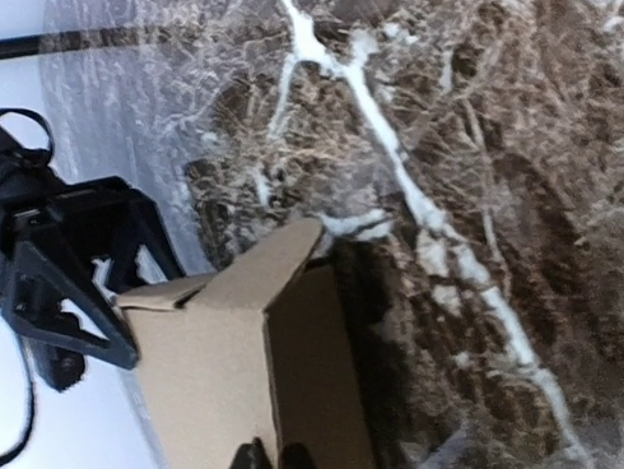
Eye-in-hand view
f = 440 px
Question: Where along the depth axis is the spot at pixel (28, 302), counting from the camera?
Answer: 18.9 centimetres

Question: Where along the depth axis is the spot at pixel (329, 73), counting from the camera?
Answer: 13.9 centimetres

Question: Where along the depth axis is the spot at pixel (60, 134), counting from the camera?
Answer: 53.4 centimetres

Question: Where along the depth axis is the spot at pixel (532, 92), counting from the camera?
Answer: 9.1 centimetres

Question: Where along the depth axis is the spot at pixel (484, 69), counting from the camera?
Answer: 9.9 centimetres

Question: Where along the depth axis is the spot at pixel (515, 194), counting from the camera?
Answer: 10.2 centimetres

